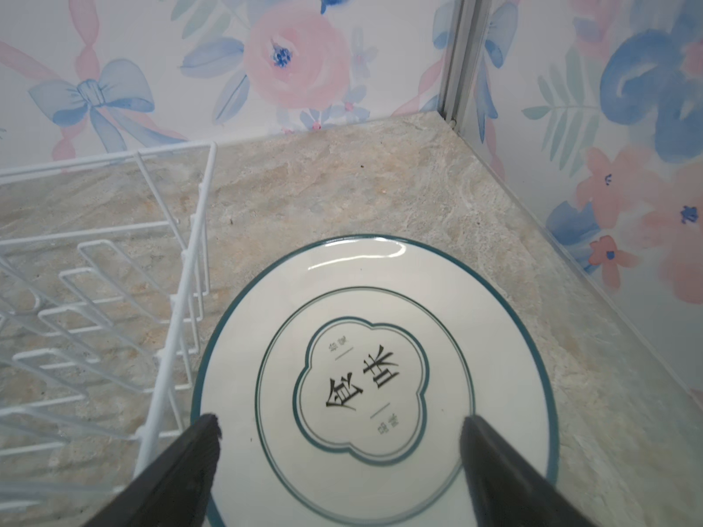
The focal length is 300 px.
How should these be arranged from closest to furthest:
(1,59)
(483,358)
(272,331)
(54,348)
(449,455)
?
1. (449,455)
2. (483,358)
3. (272,331)
4. (54,348)
5. (1,59)

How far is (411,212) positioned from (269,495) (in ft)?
0.859

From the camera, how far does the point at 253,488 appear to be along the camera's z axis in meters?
0.147

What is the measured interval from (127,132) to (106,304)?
278mm

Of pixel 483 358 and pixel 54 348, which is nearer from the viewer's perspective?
pixel 483 358

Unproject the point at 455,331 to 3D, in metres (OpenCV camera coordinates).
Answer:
(0.068, 0.042, 0.198)

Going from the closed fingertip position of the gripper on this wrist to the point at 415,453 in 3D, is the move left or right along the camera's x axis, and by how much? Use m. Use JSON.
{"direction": "right", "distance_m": 0.039}

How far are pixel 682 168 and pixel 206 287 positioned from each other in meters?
0.391

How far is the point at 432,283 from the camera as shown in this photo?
0.216 metres

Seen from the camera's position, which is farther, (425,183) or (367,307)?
(425,183)

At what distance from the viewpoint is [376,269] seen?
0.229 m

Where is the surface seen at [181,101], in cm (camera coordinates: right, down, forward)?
(-24.0, -21.3, 40.6)

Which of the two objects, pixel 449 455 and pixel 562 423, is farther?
pixel 562 423

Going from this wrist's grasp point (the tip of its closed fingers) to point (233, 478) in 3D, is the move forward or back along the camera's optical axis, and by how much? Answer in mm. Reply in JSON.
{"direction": "forward", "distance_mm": 53}

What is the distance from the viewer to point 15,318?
0.828 ft

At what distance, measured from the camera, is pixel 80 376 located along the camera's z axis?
0.739 ft

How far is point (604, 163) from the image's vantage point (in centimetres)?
28.3

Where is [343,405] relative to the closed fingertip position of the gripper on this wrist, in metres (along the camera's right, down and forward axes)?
(-0.001, 0.030, 0.084)

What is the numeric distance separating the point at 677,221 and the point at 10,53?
2.255 ft

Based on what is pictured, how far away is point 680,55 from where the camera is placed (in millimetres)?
219

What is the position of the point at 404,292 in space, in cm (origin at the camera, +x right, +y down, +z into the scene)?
(3.8, 2.0, 22.0)

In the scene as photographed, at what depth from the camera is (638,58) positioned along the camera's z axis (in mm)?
244

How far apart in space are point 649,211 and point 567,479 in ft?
0.696

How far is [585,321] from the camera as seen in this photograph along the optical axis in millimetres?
239

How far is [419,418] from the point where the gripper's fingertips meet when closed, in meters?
0.096

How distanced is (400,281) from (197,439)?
16.7cm

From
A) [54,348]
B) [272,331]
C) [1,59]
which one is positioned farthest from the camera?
[1,59]
